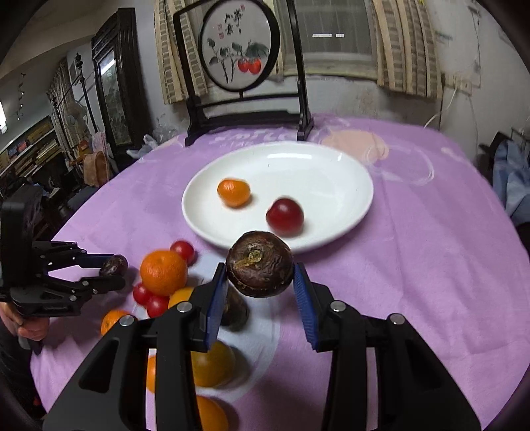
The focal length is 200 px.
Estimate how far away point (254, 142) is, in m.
0.444
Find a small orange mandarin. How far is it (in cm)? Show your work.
Location: (233, 192)
Edge pixels: (218, 194), (251, 192)
Size in the image = √((251 − 218)² + (194 − 192)²) = 33 px
True size ≈ 4.2 cm
Distance from the camera = focal length × true size / size in the image = 200 × 4.2 / 33 = 25.5 cm
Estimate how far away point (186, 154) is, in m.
0.465
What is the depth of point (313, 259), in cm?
19.5
